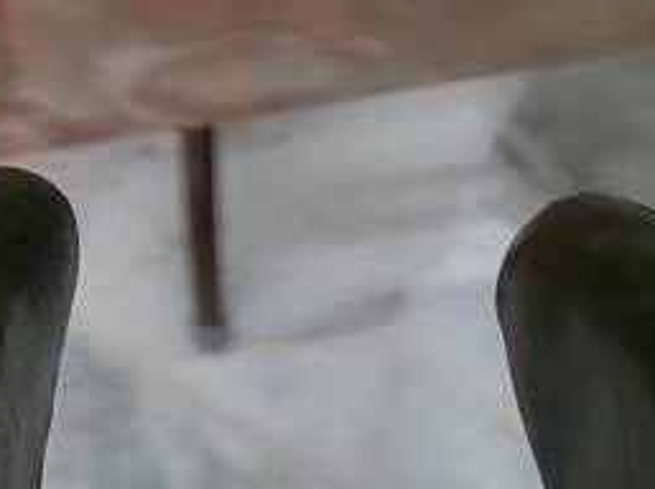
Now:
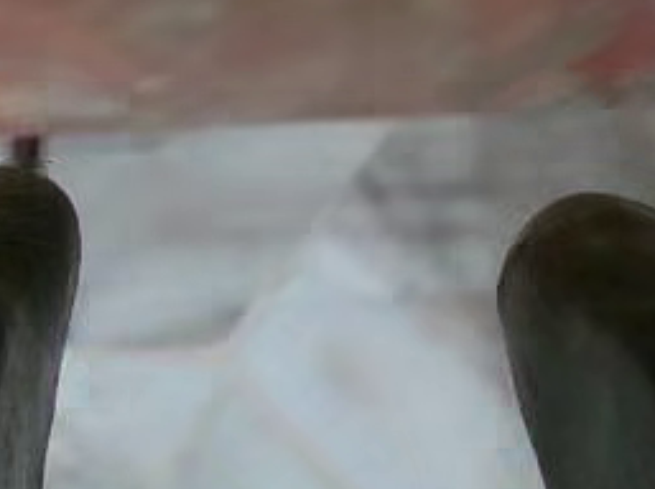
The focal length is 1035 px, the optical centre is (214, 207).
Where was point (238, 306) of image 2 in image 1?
[398, 289]
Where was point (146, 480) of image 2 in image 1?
[335, 471]
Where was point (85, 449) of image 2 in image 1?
[268, 444]
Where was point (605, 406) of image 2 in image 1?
on the gripper
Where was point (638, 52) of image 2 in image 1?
out of view
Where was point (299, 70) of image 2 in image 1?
[522, 14]
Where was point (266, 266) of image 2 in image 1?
[419, 245]
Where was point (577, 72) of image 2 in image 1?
out of view
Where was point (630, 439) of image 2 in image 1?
on the gripper
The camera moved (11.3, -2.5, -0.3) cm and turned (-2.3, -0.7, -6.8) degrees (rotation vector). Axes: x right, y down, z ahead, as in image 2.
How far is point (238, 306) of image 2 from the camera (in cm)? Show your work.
Match in image 1: (398, 289)
Lens distortion: small
Corrected for the turn = (398, 289) rotated by (2.3, 0.7, 6.8) degrees = (402, 269)
Shift in x = 402 − 238 = 164 px
Pixels from centre = 402 − 214 = 188 px
Depth = (focal length × move right − pixels from centre × move ahead) / shift = (1035 × 11.3 − 188 × (-0.3)) / 164 = (11695.5 − (-56.4)) / 164 = 11751.9 / 164 = 71.7 cm
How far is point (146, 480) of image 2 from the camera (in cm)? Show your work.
Match in image 1: (335, 471)
Lens distortion: small
Corrected for the turn = (335, 471) rotated by (2.3, 0.7, 6.8) degrees = (317, 441)
Shift in x = 317 − 146 = 171 px
Pixels from centre = 317 − 214 = 103 px
Depth = (focal length × move right − pixels from centre × move ahead) / shift = (1035 × 11.3 − 103 × (-0.3)) / 171 = (11695.5 − (-30.9)) / 171 = 11726.4 / 171 = 68.6 cm
